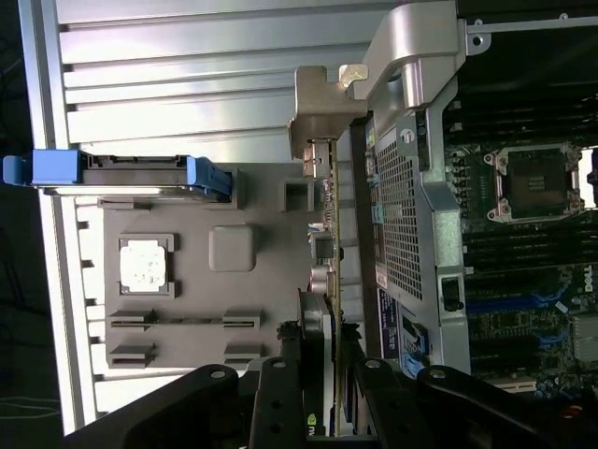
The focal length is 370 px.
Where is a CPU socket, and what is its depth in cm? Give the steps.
Location: (536, 177)
Endpoints: (494, 186), (578, 180)
Size in pixels = sqrt((578 - 494)**2 + (186 - 180)**2) = 84 px
Actual size ~ 8.3 cm
Depth = focal length * actual size / size in pixels = 370 * 8.3 / 84 = 36.6 cm
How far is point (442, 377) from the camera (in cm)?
10.1
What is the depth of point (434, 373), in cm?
10.3
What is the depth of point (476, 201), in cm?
35.9
